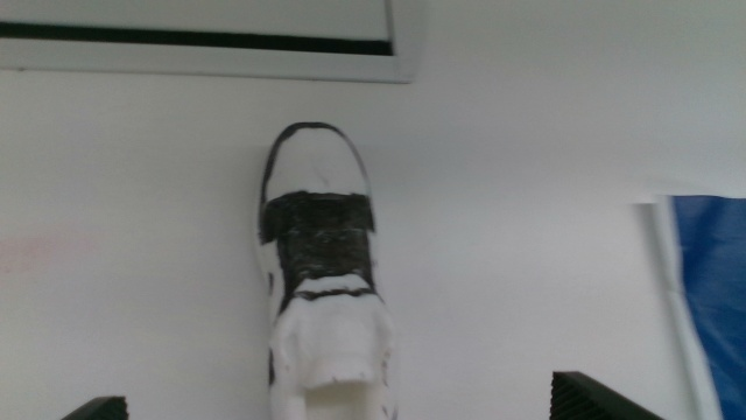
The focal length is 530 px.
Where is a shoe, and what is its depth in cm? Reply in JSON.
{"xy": [332, 327], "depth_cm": 18.8}
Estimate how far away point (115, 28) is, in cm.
27.3
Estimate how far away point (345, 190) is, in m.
0.23
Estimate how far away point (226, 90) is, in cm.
27.0
